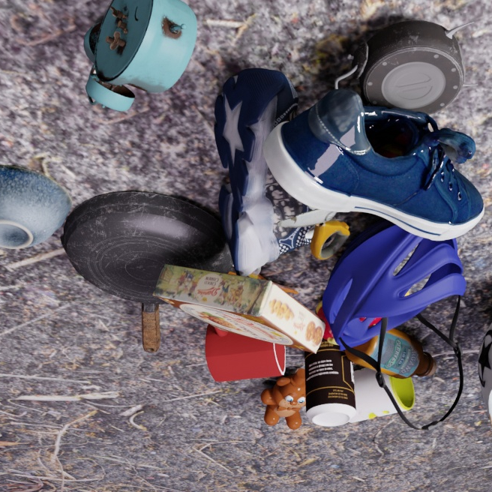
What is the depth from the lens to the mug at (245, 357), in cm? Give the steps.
Edge pixels: (205, 351), (284, 372)
True span across the line of sight ≈ 11.5 cm
Span in pixels = sqrt((284 - 205)^2 + (372 - 351)^2) = 82 px
Focal length ≈ 690 px
Distance from the camera = focal length * true span / span in pixels = 690 * 11.5 / 82 = 96.8 cm
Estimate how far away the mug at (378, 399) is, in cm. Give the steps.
Edge pixels: (355, 395), (415, 395)
True span across the line of sight ≈ 9.7 cm
Span in pixels = 415 - 355 = 60 px
Distance from the camera = focal length * true span / span in pixels = 690 * 9.7 / 60 = 111.5 cm
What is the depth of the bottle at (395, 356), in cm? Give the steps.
Edge pixels: (355, 347), (434, 373)
True span across the line of sight ≈ 12.4 cm
Span in pixels = sqrt((434 - 355)^2 + (373 - 347)^2) = 83 px
Distance from the camera = focal length * true span / span in pixels = 690 * 12.4 / 83 = 103.1 cm
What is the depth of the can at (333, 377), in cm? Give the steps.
Edge pixels: (326, 340), (332, 426)
True span across the line of sight ≈ 12.8 cm
Span in pixels = sqrt((332 - 326)^2 + (426 - 340)^2) = 86 px
Distance from the camera = focal length * true span / span in pixels = 690 * 12.8 / 86 = 102.7 cm
